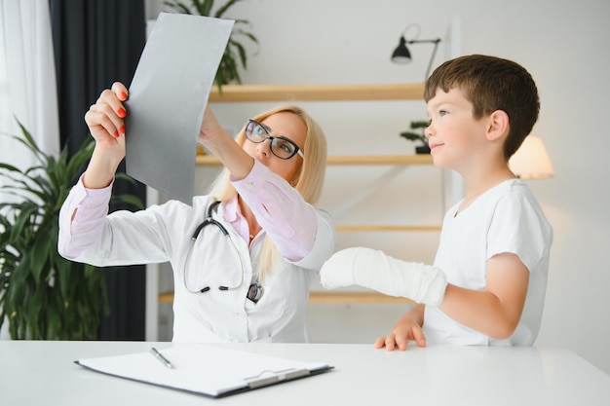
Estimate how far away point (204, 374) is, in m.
0.896
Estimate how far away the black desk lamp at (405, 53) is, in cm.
339.5
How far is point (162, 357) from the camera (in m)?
0.942
